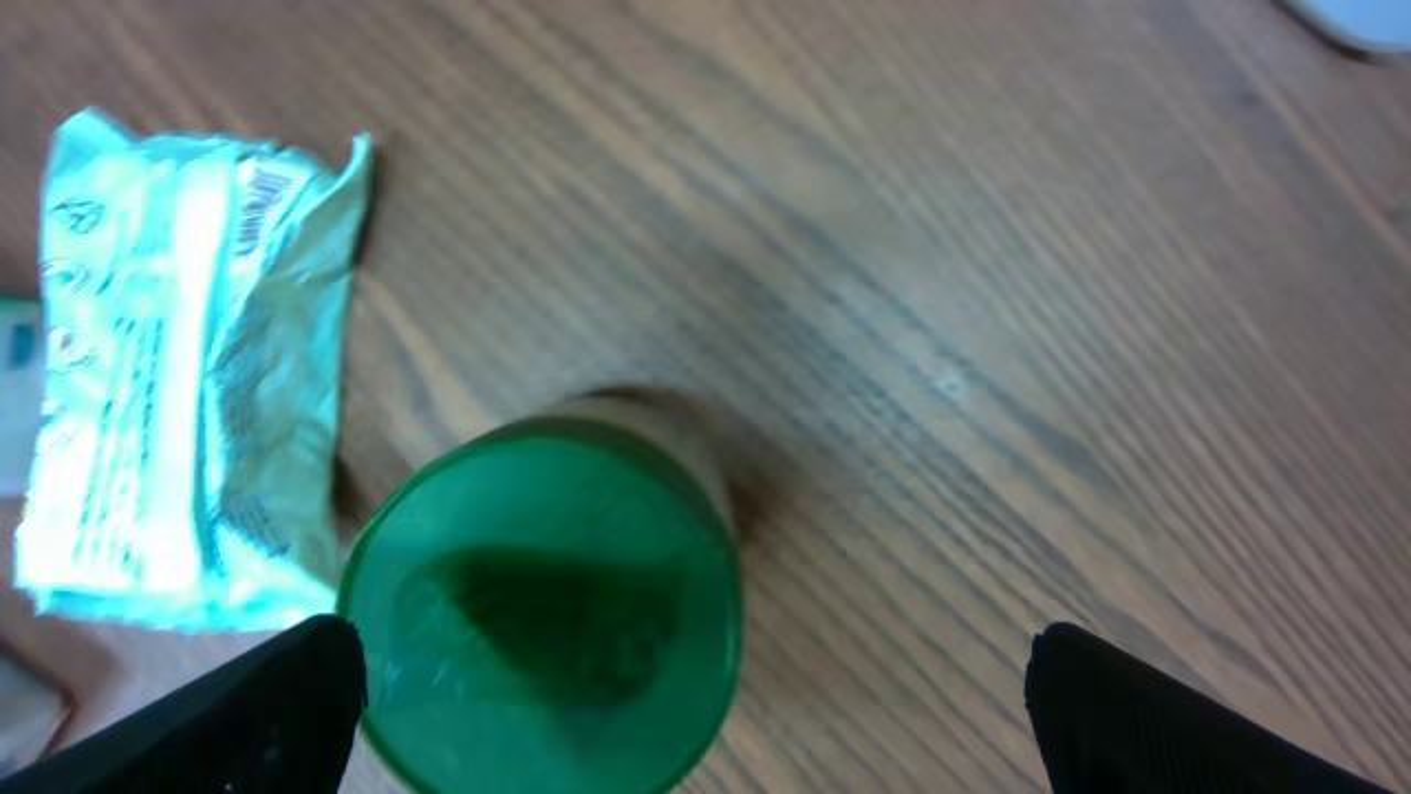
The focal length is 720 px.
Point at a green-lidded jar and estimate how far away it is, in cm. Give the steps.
Location: (541, 587)
Edge pixels: (340, 594), (739, 594)
Size in pixels = 739 - 340 = 399 px
Real size: about 6.3 cm
Depth = focal length * real size / size in pixels = 720 * 6.3 / 399 = 11.4 cm
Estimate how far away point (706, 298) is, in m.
0.193
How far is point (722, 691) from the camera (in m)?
0.111
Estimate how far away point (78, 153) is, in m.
0.178
